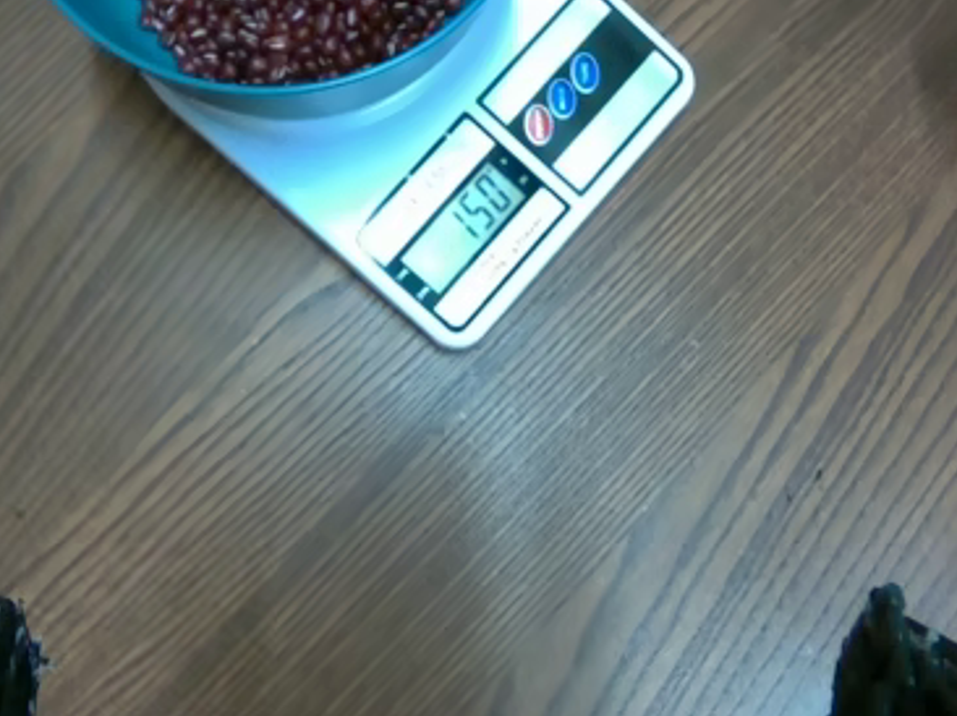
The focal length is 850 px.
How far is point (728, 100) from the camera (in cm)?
35.7
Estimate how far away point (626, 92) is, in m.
0.338
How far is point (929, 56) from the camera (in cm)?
36.2
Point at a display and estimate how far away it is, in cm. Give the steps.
Pixel: (487, 199)
Endpoints: (419, 278), (507, 178)
Span in pixels = √((507 − 419)² + (278 − 178)²) = 133 px
Real span ≈ 5.2 cm
Distance from the camera = focal length × real span ÷ span in pixels = 850 × 5.2 ÷ 133 = 33.2 cm
